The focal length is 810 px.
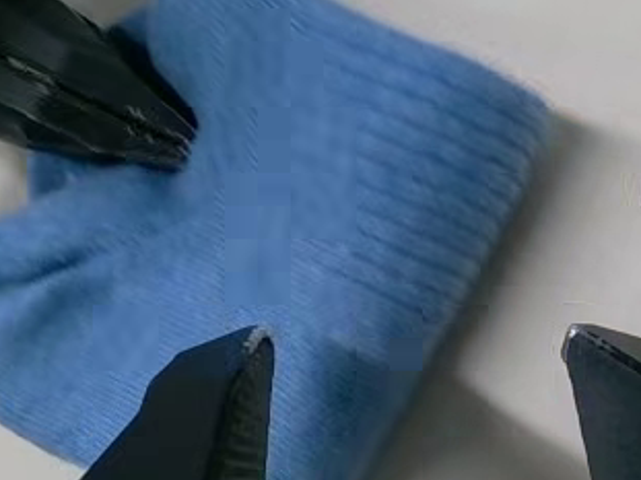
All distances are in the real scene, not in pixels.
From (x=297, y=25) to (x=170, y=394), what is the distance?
7.8cm

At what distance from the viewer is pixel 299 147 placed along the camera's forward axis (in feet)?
0.427

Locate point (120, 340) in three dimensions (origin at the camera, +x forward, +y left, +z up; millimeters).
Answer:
(146, 36, -18)

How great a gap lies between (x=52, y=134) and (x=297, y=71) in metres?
0.062

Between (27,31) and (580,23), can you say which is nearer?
(580,23)

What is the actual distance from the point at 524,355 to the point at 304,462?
0.036 meters

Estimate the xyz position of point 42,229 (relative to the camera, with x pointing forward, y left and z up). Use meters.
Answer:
(0.161, 0.055, 0.002)

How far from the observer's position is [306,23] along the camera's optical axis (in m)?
0.134

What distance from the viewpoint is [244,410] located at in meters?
0.080

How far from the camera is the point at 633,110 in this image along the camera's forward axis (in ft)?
0.385

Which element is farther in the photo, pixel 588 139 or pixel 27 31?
pixel 27 31

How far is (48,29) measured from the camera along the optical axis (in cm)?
16.6

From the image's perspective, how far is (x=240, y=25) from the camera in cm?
14.9

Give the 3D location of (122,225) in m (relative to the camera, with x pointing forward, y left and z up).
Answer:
(0.162, 0.039, 0.003)

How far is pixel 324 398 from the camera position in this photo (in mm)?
117

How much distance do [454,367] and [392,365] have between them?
1.2cm

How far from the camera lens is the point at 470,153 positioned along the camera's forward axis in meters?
0.111

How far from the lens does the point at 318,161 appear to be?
0.125m

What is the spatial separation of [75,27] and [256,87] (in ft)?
0.156

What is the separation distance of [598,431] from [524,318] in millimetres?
27

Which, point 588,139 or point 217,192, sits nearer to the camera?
point 588,139
